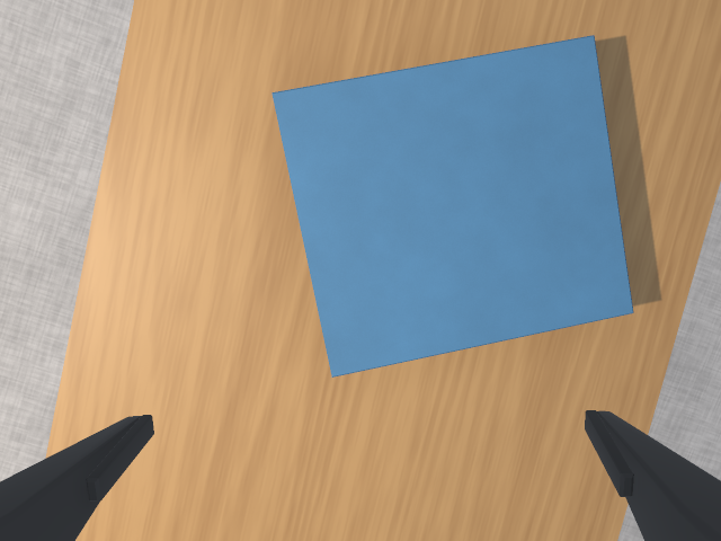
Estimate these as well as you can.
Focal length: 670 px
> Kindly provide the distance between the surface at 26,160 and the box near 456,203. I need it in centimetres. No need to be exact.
I'd say 26 cm.
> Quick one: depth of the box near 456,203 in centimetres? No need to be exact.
Looks like 40 cm.
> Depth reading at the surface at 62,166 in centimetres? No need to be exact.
Approximately 43 cm.
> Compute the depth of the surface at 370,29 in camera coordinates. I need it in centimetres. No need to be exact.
I'd say 42 cm.
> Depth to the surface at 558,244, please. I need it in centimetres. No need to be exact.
About 41 cm from the camera.
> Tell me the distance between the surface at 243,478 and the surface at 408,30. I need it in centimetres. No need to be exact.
~31 cm
